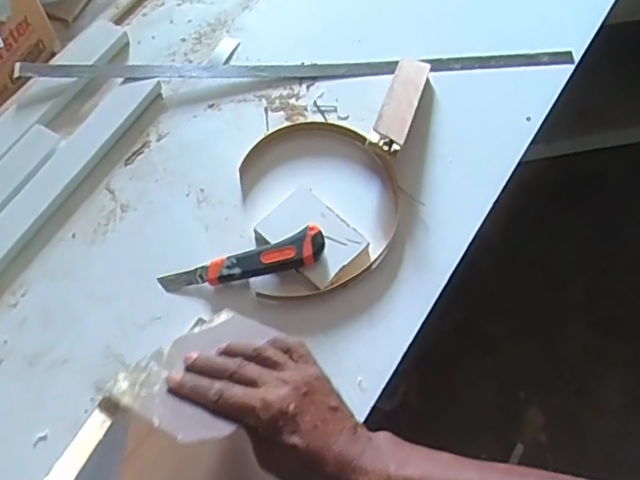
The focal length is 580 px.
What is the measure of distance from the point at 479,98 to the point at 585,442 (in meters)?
1.029

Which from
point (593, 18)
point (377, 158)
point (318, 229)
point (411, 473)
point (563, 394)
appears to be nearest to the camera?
point (411, 473)

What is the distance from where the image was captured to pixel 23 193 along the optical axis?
0.691m

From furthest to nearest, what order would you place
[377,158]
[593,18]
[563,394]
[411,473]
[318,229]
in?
[563,394] > [593,18] > [377,158] > [318,229] > [411,473]

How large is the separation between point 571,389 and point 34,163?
1.307 meters

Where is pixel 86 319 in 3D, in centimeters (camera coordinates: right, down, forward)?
(-25.9, 8.8, 64.5)

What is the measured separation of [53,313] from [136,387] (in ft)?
0.750

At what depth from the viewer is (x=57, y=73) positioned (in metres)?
0.749

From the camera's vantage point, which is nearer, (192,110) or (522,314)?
(192,110)

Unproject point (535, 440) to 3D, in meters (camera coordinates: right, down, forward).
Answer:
(0.507, 0.472, 1.375)

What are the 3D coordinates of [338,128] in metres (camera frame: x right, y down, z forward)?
(0.023, -0.141, 0.743)

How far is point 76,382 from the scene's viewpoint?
615mm

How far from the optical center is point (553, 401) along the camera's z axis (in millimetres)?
1411

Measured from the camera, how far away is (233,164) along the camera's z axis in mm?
728

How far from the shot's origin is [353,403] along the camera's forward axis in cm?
61.9

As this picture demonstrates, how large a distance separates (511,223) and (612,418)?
1.803 ft

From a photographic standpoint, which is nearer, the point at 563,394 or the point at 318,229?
the point at 318,229

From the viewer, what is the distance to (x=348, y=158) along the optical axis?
2.364 ft

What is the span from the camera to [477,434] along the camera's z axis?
137.3cm

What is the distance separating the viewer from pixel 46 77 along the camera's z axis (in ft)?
2.440

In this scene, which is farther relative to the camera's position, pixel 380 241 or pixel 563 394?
pixel 563 394

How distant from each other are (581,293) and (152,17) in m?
1.250

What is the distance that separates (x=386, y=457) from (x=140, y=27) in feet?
2.218
